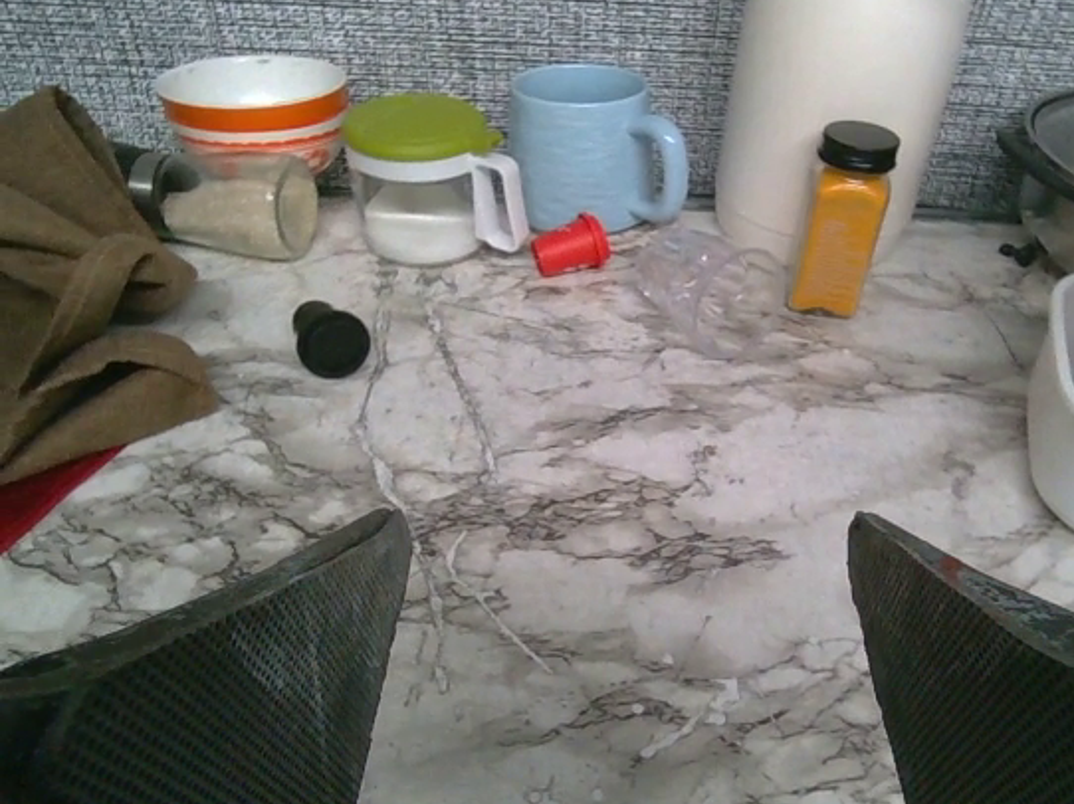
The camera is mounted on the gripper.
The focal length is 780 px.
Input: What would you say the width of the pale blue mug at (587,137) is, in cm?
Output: Around 11.3cm.
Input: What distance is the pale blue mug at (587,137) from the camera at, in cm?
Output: Around 47.2cm.
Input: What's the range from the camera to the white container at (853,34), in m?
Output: Around 0.419m.
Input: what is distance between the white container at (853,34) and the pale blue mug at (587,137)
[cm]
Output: Around 16.1cm.
